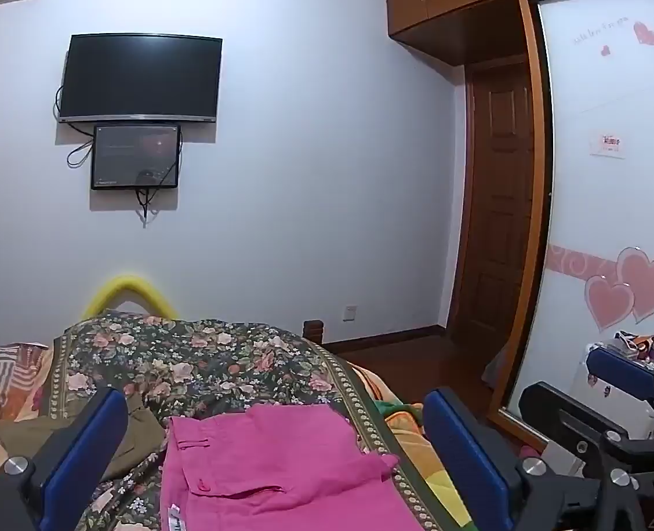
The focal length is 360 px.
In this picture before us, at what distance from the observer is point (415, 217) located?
7.647 feet

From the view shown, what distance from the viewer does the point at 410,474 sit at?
49.6 cm

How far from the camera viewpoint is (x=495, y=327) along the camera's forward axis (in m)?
2.180

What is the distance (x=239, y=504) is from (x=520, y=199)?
2.217 m

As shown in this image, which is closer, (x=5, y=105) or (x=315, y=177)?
(x=5, y=105)

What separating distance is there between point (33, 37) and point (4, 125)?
467 mm

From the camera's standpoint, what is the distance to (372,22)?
1875 mm

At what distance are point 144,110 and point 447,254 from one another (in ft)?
7.169

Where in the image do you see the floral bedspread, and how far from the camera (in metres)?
(192, 362), 0.794 metres

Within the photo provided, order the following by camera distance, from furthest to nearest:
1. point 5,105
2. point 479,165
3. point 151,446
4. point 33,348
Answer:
point 479,165 → point 5,105 → point 33,348 → point 151,446

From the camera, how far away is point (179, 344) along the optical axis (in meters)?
0.853

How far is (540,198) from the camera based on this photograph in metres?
1.253

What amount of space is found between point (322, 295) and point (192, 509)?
1743 millimetres

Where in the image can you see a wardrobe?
(621, 206)

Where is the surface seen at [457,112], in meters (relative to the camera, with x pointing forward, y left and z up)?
(2.363, -0.996, 1.131)

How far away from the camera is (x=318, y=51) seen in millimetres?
1747

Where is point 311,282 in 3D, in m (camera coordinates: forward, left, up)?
(2.014, 0.090, -0.096)

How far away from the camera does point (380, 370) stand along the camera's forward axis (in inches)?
80.29

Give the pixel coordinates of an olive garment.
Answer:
(123, 437)

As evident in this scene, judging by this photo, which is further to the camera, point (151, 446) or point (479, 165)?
point (479, 165)
